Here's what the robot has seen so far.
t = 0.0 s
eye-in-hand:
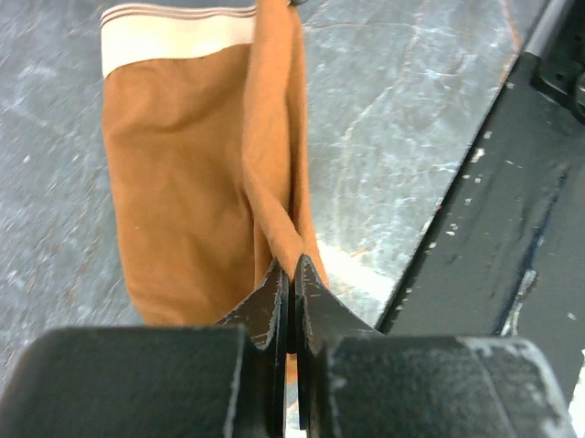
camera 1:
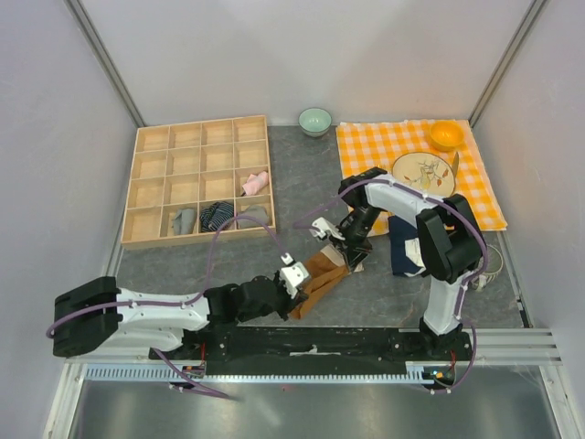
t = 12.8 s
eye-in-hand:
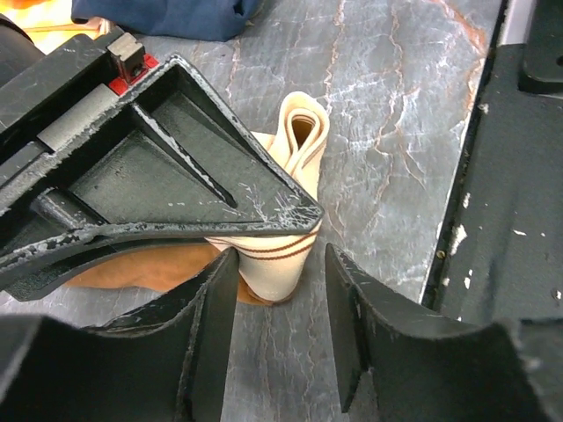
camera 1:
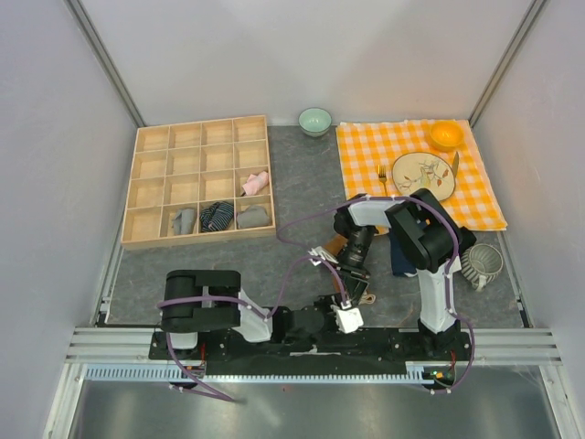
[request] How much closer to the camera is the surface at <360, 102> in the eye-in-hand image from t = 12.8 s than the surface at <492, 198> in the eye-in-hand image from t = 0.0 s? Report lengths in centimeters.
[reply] 4.8cm
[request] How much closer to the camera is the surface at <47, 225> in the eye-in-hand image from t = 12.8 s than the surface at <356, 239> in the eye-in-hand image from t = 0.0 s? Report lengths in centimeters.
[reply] 10.7cm
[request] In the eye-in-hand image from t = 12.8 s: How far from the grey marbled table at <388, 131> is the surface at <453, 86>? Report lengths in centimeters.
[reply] 3.7cm
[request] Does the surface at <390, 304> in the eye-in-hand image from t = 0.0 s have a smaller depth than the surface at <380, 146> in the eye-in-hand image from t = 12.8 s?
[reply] No
